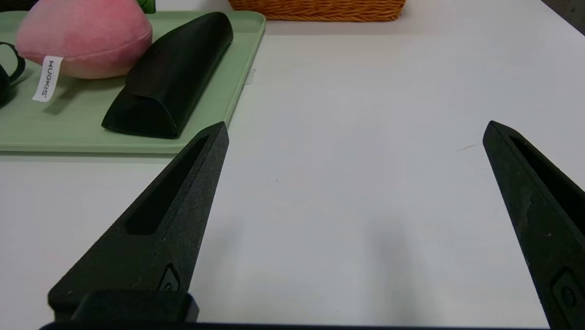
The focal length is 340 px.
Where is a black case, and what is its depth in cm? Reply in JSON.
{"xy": [171, 75], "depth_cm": 27.8}
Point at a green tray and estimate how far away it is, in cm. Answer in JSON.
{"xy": [209, 114], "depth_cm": 29.6}
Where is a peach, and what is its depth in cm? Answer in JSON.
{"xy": [84, 36], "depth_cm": 28.2}
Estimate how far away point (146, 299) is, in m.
0.06
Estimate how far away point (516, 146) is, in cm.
10.2
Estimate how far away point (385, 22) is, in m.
0.45
